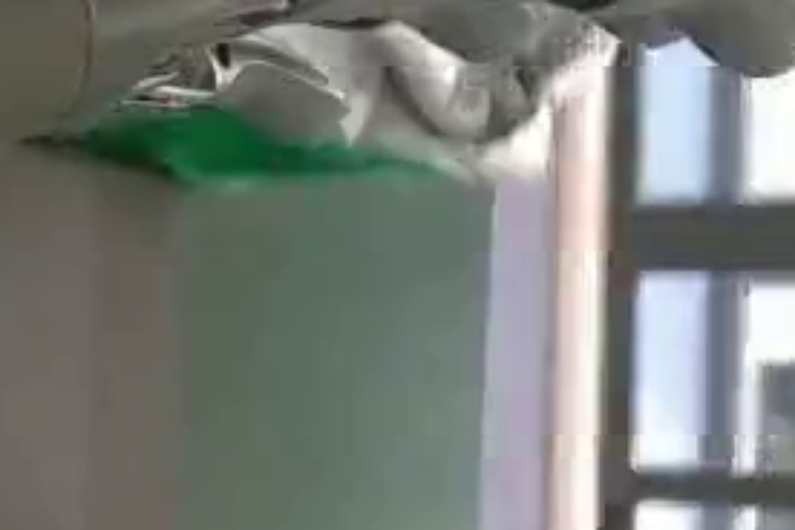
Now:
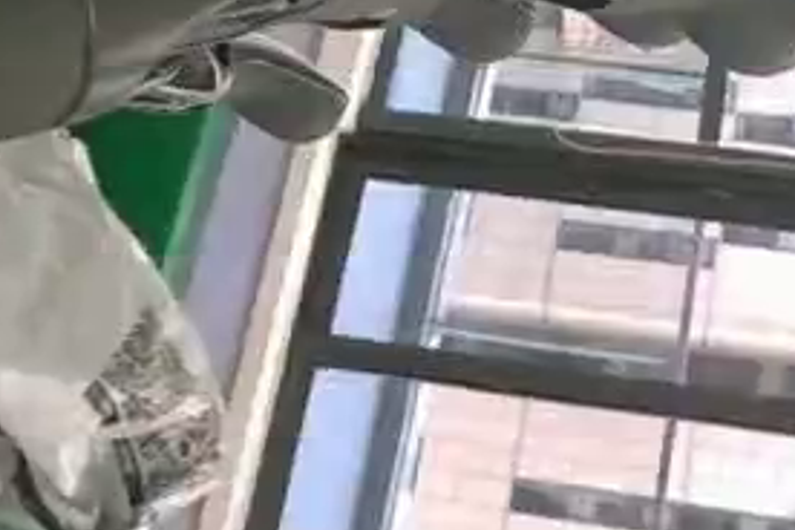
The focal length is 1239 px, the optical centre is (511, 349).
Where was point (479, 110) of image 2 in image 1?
out of view
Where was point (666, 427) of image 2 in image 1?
out of view
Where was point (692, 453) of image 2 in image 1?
out of view
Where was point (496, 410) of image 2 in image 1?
out of view
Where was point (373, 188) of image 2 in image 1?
out of view
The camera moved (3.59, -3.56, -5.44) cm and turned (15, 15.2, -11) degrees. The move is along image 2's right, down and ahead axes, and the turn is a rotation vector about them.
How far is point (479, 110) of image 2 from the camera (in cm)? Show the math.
Match in image 1: out of view, so can't triangulate
Estimated depth ~ 223.1 cm
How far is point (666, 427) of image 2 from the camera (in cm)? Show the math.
Match in image 1: out of view, so can't triangulate
Estimated depth ~ 203.2 cm
